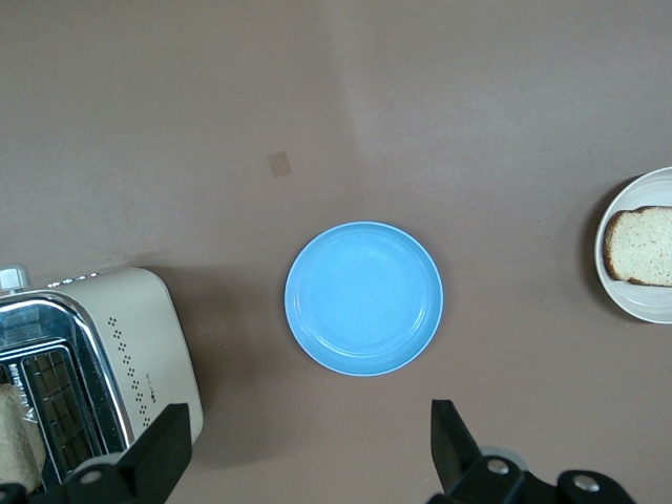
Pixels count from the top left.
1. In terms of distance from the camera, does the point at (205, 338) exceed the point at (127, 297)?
Yes
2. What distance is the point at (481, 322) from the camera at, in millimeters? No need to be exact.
538
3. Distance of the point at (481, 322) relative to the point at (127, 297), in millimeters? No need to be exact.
429
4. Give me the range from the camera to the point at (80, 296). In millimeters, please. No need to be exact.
370
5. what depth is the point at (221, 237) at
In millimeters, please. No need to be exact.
525
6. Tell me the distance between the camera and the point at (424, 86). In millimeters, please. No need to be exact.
504
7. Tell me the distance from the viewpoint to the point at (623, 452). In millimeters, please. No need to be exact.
559
